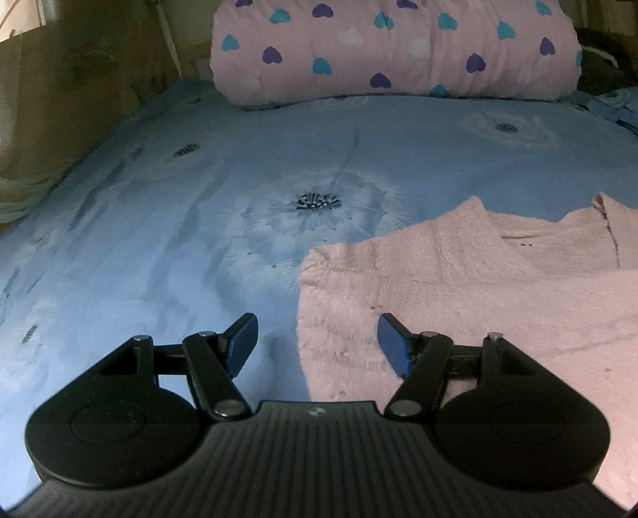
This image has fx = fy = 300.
the point at [452, 195] z distance from camera ... 260 mm
range the point at [361, 363] to the point at [292, 265] ... 102 mm
nearer to lens (the point at [223, 92] / the point at [292, 265]) ... the point at [292, 265]
the point at [567, 210] range from camera ... 212 mm
3D distance between the point at [276, 235] and the point at [567, 210] ... 282 mm
estimated 3D distance, the point at [372, 300] to the point at [223, 92] ... 647 mm
closer: the point at [361, 363] or the point at [276, 235] ... the point at [361, 363]
